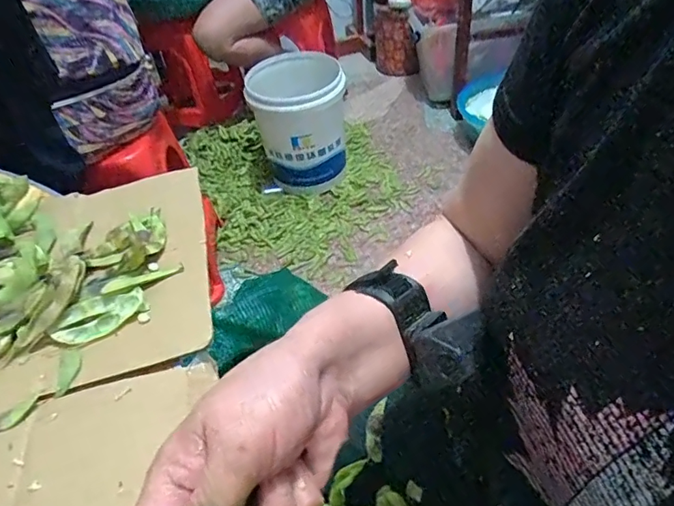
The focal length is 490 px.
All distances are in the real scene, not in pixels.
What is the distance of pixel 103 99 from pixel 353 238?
0.745m

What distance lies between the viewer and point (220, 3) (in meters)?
1.494

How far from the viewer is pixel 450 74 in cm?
177.3

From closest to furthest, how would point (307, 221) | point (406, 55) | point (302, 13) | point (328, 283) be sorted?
point (328, 283) < point (307, 221) < point (302, 13) < point (406, 55)

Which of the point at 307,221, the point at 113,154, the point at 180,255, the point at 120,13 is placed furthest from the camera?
the point at 307,221

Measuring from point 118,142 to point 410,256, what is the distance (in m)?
0.917

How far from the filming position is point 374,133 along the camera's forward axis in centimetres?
185.8

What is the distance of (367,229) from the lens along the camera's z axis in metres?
1.474

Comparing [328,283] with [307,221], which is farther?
[307,221]

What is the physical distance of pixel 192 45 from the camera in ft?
6.044

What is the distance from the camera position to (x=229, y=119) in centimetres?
221.9

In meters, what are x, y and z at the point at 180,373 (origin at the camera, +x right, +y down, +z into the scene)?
(-0.104, 0.080, 0.327)

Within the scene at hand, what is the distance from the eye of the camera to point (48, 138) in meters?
0.901

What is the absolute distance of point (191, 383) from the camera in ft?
1.057

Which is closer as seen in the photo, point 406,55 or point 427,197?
point 427,197

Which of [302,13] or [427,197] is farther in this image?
[302,13]

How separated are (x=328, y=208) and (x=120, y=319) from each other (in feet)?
3.958

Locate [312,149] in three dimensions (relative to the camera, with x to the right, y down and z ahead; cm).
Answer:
(-7.4, -31.4, 149.6)

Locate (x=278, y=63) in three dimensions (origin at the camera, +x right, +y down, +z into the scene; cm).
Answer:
(-17.8, -57.9, 150.7)

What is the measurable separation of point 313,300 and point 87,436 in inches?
29.66

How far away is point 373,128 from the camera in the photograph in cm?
189.2

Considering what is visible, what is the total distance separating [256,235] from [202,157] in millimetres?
420

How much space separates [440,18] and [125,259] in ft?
6.002
